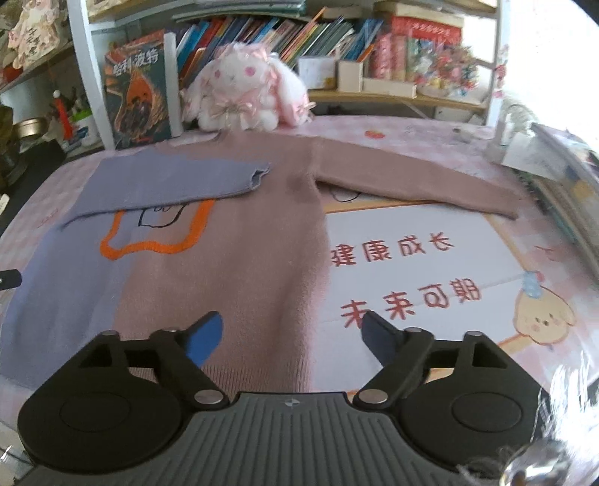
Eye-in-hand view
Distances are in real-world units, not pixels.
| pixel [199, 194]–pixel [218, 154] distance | 0.114 m |
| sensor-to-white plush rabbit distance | 0.419 m |
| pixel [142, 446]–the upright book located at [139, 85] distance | 0.590 m |
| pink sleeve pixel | [411, 182] |
